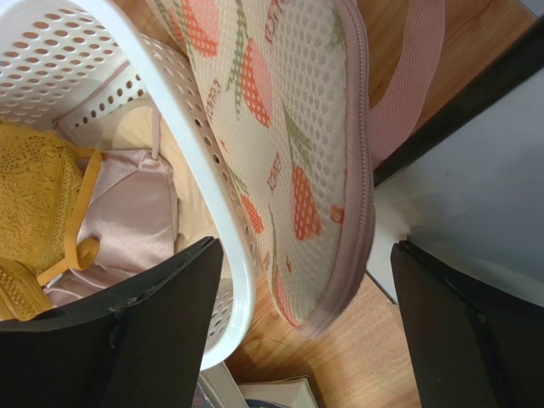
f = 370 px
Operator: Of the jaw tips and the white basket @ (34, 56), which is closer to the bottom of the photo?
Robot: The jaw tips are nearer the bottom of the photo than the white basket @ (34, 56).
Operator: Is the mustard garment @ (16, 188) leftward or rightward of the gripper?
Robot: That's left.
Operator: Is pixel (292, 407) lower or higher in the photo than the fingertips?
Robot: Pixel (292, 407) is lower in the photo.
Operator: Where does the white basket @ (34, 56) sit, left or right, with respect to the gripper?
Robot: Left for the white basket @ (34, 56).
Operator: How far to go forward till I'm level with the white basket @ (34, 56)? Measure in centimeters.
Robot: I'd say 15.4 cm.
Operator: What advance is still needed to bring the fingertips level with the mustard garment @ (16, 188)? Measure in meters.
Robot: 0.088 m ahead.
